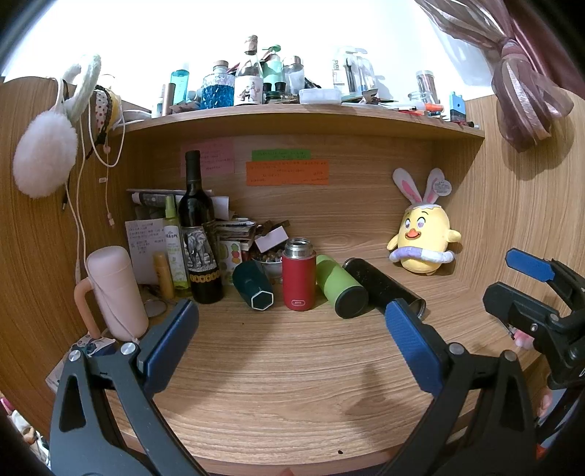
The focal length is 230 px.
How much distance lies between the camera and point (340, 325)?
35.7 centimetres

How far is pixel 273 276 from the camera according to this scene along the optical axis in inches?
20.02

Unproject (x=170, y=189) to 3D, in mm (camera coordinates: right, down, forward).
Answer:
(-328, -128, 529)

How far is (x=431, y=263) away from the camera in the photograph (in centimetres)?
45.4

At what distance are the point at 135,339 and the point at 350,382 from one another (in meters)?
0.331

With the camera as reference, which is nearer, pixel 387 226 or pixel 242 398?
pixel 242 398

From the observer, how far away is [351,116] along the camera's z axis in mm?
321

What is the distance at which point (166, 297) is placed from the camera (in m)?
0.421

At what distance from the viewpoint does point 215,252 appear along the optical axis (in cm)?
41.0

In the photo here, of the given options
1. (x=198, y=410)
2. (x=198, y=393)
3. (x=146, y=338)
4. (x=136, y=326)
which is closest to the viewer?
(x=146, y=338)

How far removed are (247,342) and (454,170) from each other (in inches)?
23.85

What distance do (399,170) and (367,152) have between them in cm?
10.0

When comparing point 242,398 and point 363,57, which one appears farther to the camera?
point 363,57

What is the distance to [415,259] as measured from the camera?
470mm

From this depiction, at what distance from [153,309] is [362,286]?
41.0 cm

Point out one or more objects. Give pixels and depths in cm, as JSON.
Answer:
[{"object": "wooden bench", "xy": [293, 366], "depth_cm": 27.2}, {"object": "wine bottle", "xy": [199, 234], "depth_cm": 37.5}, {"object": "green cup", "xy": [340, 287], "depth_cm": 36.9}, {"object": "yellow plush chick", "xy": [424, 238], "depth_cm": 46.1}, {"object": "red cup", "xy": [299, 278], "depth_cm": 38.1}, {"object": "dark teal cup", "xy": [253, 284], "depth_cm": 39.8}]

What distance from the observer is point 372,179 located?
0.559m

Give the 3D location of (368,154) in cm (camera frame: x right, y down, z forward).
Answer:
(19.9, -21.6, 53.8)
